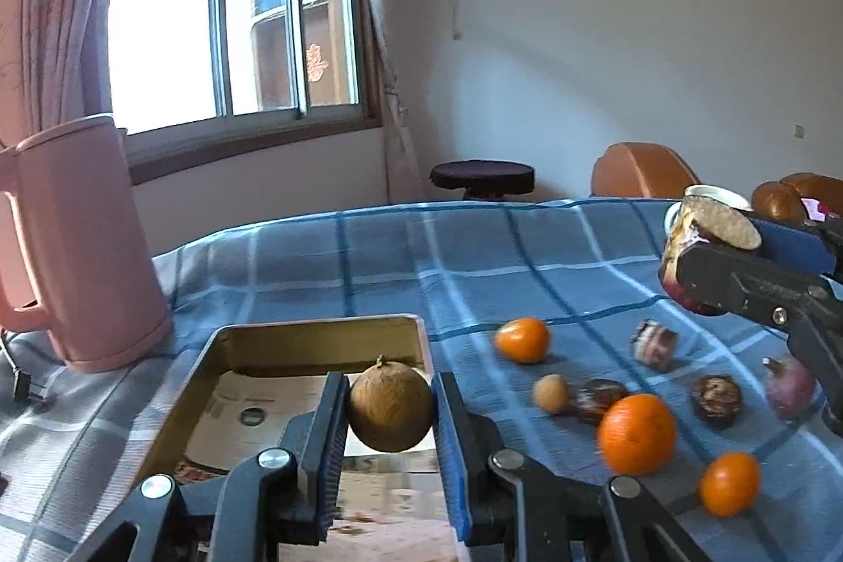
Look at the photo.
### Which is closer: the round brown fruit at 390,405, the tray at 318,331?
The round brown fruit, it seems.

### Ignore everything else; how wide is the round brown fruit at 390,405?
It's about 2.4 centimeters across.

